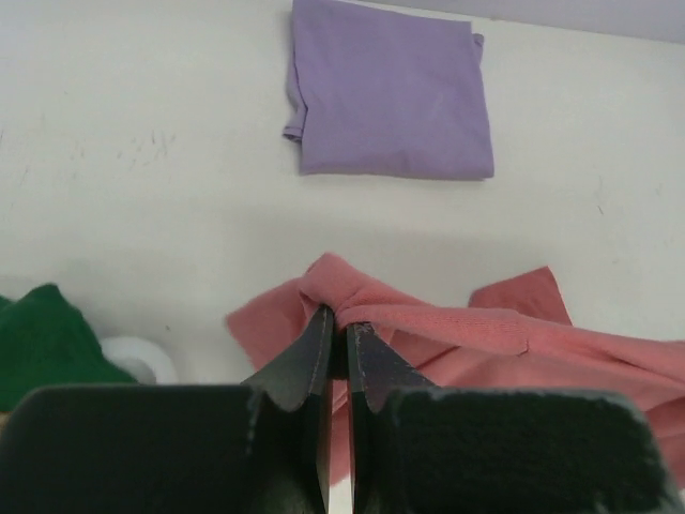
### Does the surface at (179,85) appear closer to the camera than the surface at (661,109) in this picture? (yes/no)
Yes.

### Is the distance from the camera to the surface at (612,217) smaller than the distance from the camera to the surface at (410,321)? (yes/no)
No.

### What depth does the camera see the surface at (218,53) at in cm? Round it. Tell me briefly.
Estimated at 49 cm.

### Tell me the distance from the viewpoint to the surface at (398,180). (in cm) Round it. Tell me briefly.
Approximately 49 cm.

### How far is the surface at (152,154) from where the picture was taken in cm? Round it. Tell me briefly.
The depth is 44 cm.

